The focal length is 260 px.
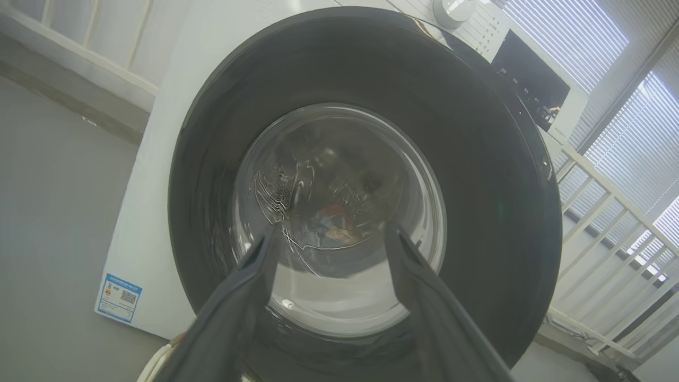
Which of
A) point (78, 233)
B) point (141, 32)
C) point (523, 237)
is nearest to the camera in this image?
point (523, 237)

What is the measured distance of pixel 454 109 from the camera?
245 mm

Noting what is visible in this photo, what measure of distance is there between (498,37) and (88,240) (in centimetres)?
92.4

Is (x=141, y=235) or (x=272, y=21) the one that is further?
(x=141, y=235)

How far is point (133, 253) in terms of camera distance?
0.426m

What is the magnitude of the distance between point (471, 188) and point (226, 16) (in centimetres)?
35.2

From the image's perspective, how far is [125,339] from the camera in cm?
48.2

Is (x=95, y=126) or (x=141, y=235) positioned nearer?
(x=141, y=235)

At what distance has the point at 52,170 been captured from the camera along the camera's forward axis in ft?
2.181

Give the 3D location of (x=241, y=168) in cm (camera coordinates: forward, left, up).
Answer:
(38.3, 14.7, 2.6)

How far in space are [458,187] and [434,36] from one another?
148mm

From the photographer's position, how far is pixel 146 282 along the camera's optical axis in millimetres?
448

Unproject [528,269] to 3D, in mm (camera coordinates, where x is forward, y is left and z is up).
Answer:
(229, -171, -76)

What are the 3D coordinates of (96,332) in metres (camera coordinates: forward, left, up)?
(0.463, 0.465, -0.279)

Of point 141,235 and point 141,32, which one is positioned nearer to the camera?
point 141,235

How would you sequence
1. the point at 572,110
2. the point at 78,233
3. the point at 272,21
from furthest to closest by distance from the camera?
the point at 78,233 > the point at 572,110 > the point at 272,21

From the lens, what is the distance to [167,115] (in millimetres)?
357

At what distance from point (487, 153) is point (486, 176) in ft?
0.074

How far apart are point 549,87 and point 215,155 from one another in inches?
20.45

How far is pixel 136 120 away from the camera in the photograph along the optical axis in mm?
942

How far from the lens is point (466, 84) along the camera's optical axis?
23.0 cm

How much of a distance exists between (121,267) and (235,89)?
38.0cm

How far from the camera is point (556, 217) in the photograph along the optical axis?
0.715ft
